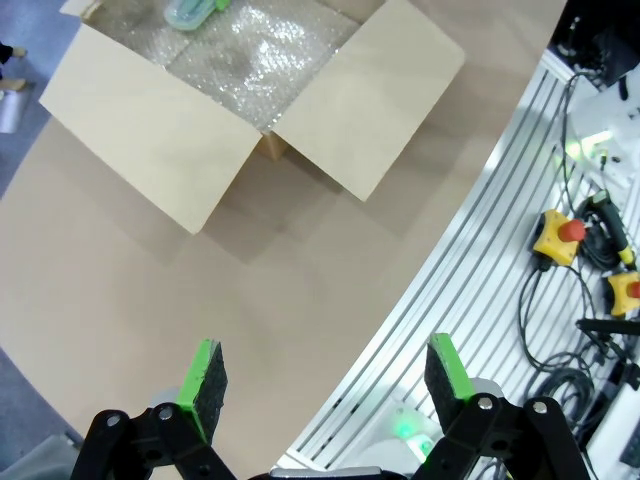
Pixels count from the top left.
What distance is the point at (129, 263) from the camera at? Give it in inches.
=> Depth: 16.9 inches.
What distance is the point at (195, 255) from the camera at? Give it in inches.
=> Depth: 17.1 inches.
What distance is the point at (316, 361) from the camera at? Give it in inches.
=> Depth: 16.7 inches.
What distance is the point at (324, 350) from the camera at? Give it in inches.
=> Depth: 16.8 inches.
